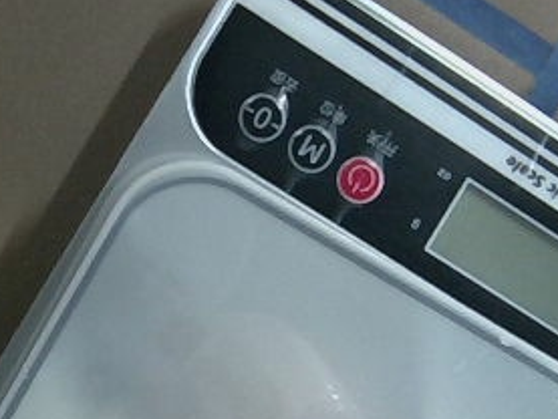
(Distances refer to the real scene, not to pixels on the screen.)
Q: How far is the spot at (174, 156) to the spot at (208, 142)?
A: 0.009 m
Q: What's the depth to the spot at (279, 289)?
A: 0.226 m
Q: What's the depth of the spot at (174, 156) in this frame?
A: 0.225 m
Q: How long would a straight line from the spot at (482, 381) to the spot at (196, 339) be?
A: 0.071 m
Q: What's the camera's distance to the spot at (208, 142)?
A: 0.226 m
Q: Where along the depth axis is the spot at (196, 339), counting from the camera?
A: 0.221 m
